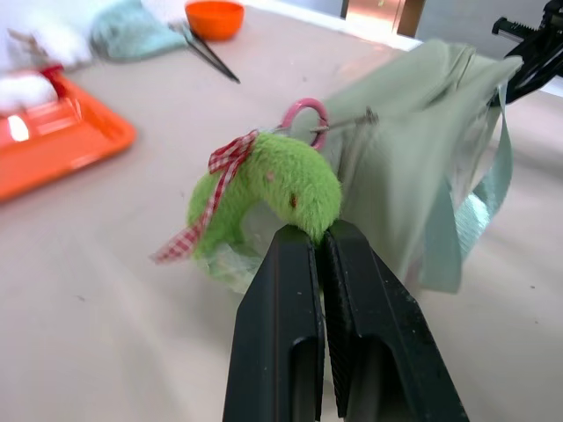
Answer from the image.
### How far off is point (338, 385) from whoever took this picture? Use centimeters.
7.0 cm

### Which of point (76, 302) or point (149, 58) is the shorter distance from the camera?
Point (76, 302)

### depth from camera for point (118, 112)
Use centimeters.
42.6 cm

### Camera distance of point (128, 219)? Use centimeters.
30.0 cm

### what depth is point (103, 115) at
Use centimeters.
38.0 cm

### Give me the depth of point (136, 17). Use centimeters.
54.1 cm

